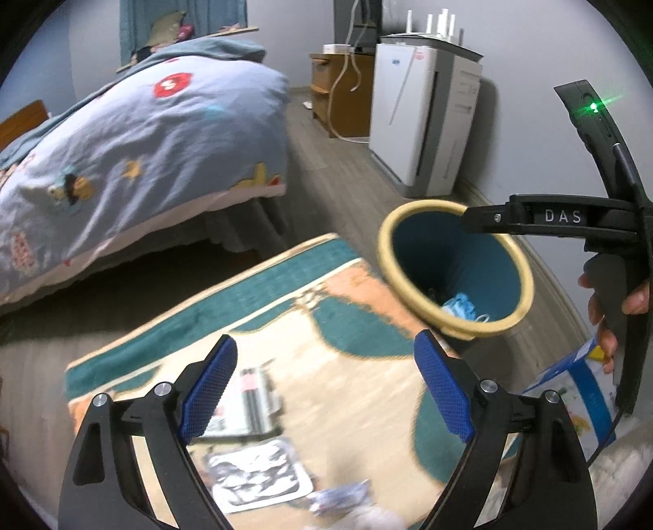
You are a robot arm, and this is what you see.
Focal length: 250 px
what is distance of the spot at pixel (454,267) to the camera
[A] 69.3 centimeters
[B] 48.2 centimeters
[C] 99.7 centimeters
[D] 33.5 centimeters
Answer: B
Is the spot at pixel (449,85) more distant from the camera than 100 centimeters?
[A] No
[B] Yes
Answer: A
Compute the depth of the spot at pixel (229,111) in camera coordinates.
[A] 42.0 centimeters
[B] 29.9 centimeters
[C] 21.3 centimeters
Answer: B
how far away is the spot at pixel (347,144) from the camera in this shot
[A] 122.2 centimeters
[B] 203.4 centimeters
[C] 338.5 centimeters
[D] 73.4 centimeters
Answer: A
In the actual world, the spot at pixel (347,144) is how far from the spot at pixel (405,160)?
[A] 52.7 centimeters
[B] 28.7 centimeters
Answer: A
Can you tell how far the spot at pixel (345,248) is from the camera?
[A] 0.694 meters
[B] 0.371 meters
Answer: B
